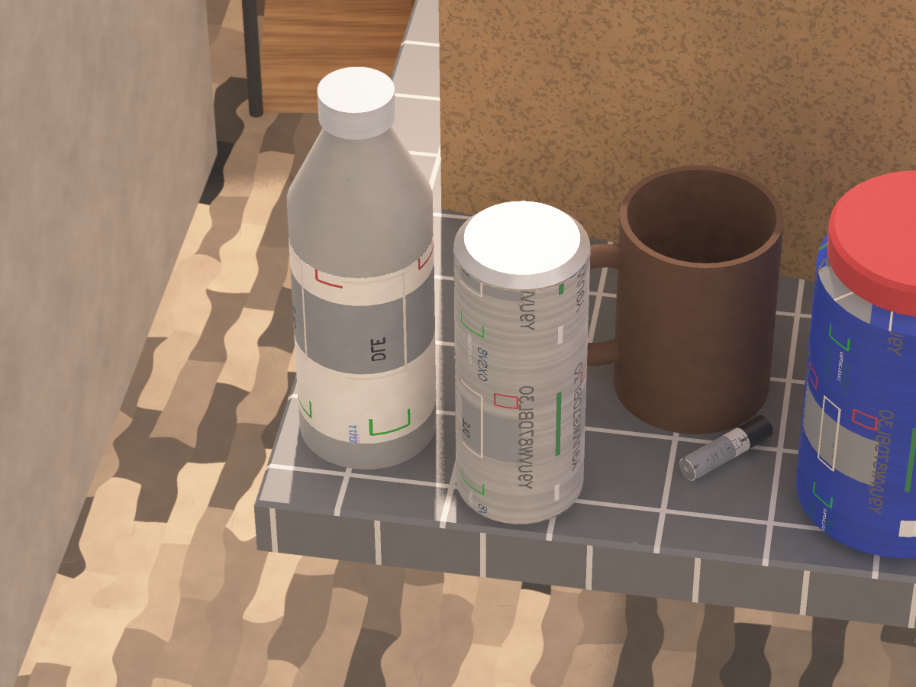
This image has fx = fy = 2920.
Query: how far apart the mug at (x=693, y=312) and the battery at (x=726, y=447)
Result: 0.06 m
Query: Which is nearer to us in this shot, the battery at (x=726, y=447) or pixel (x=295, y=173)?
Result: the battery at (x=726, y=447)
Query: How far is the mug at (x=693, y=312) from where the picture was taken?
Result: 1.20 m
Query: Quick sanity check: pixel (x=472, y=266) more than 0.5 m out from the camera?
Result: yep
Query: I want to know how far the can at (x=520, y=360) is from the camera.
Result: 1.14 m
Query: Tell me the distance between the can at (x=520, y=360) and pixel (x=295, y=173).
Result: 1.45 m
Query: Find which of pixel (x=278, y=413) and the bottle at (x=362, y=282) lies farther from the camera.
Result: pixel (x=278, y=413)
